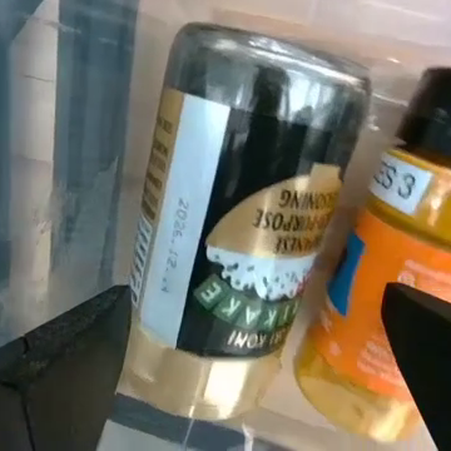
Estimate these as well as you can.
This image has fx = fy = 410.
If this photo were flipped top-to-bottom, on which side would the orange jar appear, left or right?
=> right
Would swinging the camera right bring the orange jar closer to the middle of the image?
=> yes
